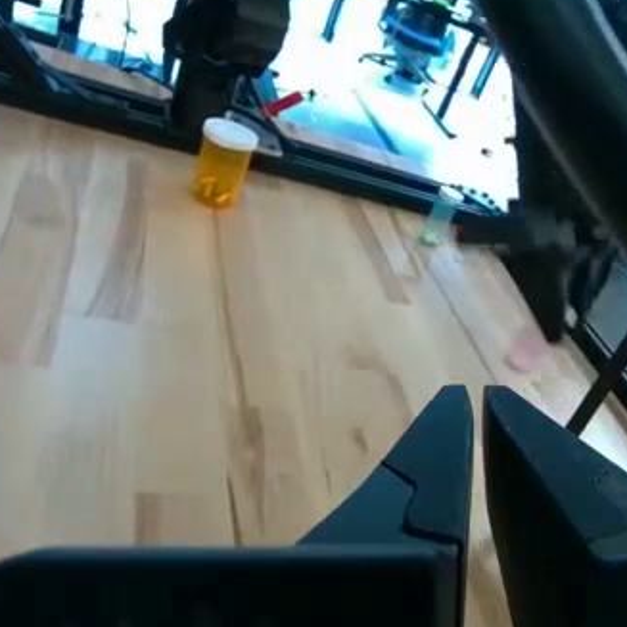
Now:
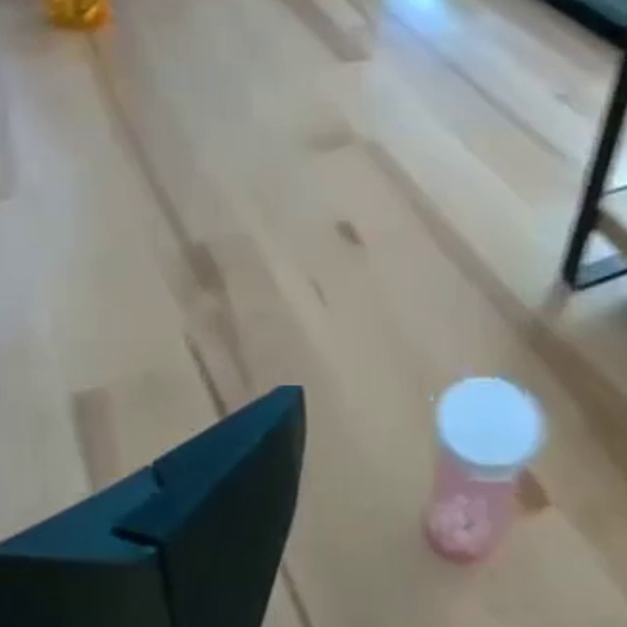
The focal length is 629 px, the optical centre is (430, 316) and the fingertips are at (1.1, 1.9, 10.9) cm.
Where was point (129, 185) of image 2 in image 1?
[215, 343]
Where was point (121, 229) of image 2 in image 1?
[201, 376]
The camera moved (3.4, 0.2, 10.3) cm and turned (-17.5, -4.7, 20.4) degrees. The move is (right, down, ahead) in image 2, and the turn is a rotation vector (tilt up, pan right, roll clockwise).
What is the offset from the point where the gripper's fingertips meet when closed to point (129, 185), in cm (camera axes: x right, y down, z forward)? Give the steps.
Match in image 1: (215, 343)
Lens distortion: small
Corrected for the turn = (215, 343) rotated by (17.5, 4.7, -20.4) degrees = (256, 218)
Disparity in x = 256 - 129 = 127 px
Pixels from centre = 256 - 430 = -174 px
Depth = (focal length * move right - pixels from centre * move ahead) / disparity = (629 * 3.4 - (-174) * 10.3) / 127 = (2138.6 - (-1792.2)) / 127 = 3930.8 / 127 = 31.0 cm
Right of the camera = (x - centre x) * depth / focal length = (129 - 430) * 31.0 / 629 = -14.8 cm
Down from the camera = (y - centre y) * depth / focal length = (185 - 316) * 31.0 / 629 = -6.5 cm
Offset = (right, down, depth) - fingertips = (-14.8, -6.5, 31.0) - (1.1, 1.9, 10.9) = (-15.9, -8.4, 20.1) cm
Between the fingers? no
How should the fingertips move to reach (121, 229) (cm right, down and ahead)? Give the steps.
Match in image 1: (201, 376)
Lens distortion: small
Corrected for the turn = (201, 376) rotated by (17.5, 4.7, -20.4) degrees = (258, 253)
Disparity in x = 258 - 121 = 137 px
Pixels from centre = 258 - 430 = -172 px
Depth = (focal length * move right - pixels from centre * move ahead) / disparity = (629 * 3.4 - (-172) * 10.3) / 137 = (2138.6 - (-1771.6)) / 137 = 3910.2 / 137 = 28.5 cm
Right of the camera = (x - centre x) * depth / focal length = (121 - 430) * 28.5 / 629 = -14.0 cm
Down from the camera = (y - centre y) * depth / focal length = (229 - 316) * 28.5 / 629 = -3.9 cm
Offset = (right, down, depth) - fingertips = (-14.0, -3.9, 28.5) - (1.1, 1.9, 10.9) = (-15.1, -5.8, 17.6) cm
Between the fingers? no
